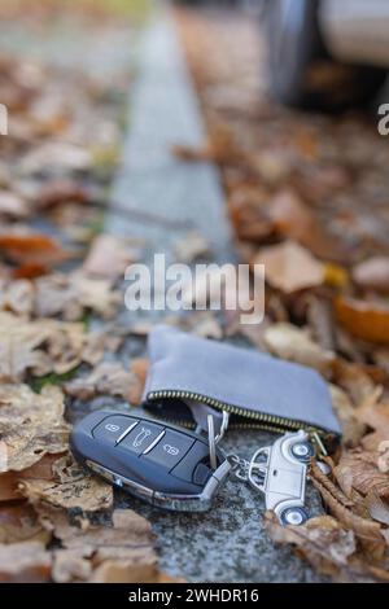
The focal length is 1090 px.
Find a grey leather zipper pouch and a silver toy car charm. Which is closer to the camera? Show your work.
Grey leather zipper pouch: at (232, 385), depth ≈ 57.0 cm
Silver toy car charm: at (283, 476), depth ≈ 51.7 cm
Compare the depths: 51.7 < 57.0
Closer to the camera: silver toy car charm
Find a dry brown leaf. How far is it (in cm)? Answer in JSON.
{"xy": [103, 548], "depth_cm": 47.0}
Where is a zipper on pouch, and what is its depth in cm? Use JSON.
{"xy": [254, 415], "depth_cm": 55.7}
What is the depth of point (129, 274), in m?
0.737
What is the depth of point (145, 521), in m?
0.483
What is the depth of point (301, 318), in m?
0.710
